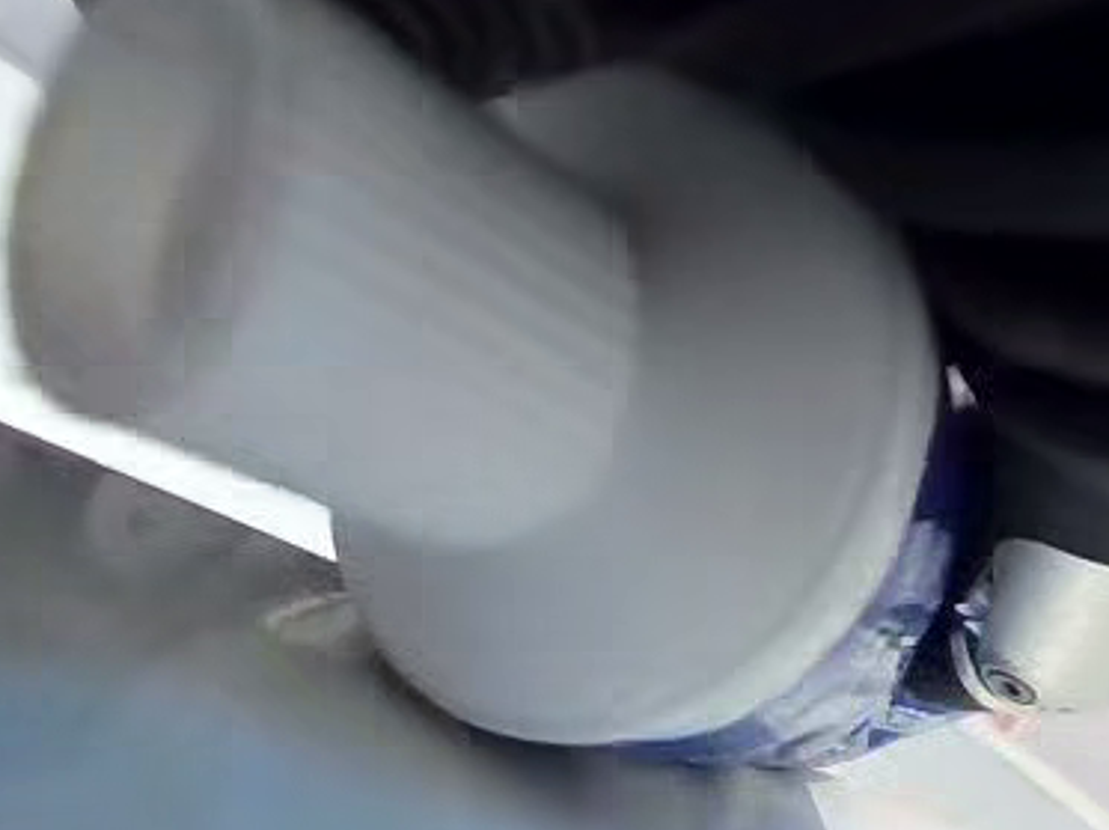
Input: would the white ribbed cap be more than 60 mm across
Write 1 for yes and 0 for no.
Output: 0
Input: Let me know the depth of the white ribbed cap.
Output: 49 mm.
